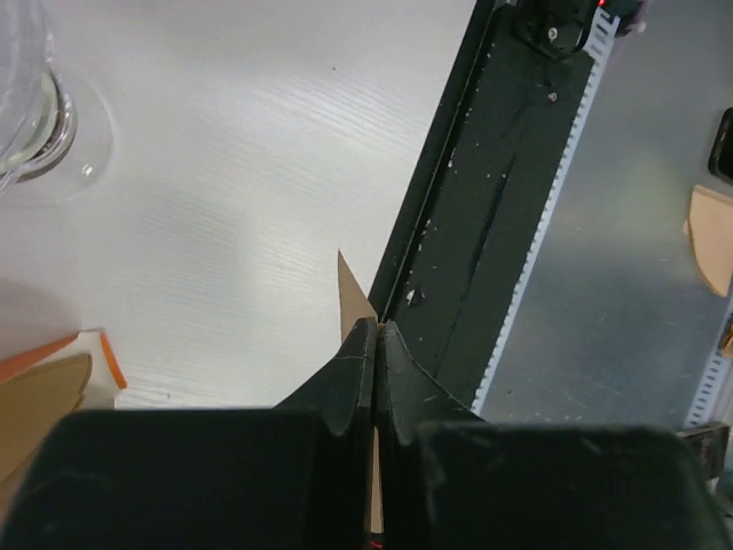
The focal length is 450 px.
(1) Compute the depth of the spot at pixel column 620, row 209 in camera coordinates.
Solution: 481 millimetres
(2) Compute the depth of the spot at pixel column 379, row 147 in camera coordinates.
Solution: 367 millimetres
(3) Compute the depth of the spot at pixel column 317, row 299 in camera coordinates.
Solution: 366 millimetres
